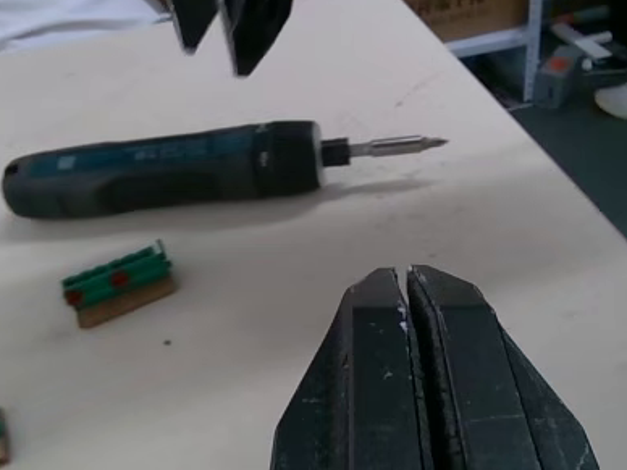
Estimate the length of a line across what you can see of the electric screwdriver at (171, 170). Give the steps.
True size: about 24.1 cm
Edges: (4, 189), (444, 140)
Size in pixels = sqrt((444 - 4)^2 + (189 - 140)^2) = 443 px
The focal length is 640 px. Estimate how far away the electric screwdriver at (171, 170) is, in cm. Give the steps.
Depth = focal length * true size / size in pixels = 640 * 24.1 / 443 = 34.8 cm
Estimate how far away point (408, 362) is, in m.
0.071
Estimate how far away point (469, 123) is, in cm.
39.0
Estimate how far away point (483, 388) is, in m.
0.067
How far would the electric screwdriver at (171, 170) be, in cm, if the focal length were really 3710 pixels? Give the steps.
Depth = focal length * true size / size in pixels = 3710 * 24.1 / 443 = 201.8 cm
